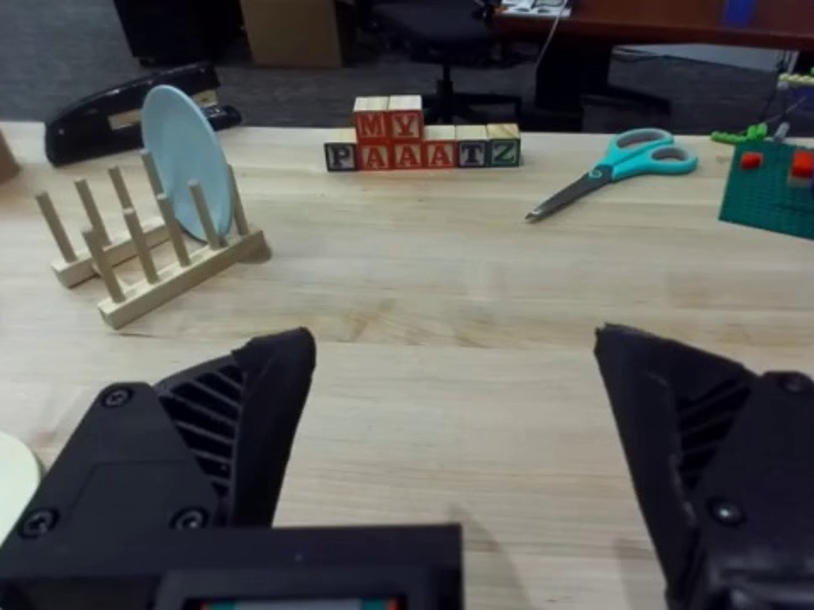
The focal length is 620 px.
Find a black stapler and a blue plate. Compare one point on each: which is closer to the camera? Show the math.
Black stapler: pixel (92, 129), depth ≈ 59.2 cm
Blue plate: pixel (182, 144), depth ≈ 44.5 cm
Comparison: 44.5 < 59.2
Closer to the camera: blue plate
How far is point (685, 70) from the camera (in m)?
3.06
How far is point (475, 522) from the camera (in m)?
0.31
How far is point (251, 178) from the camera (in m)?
0.57
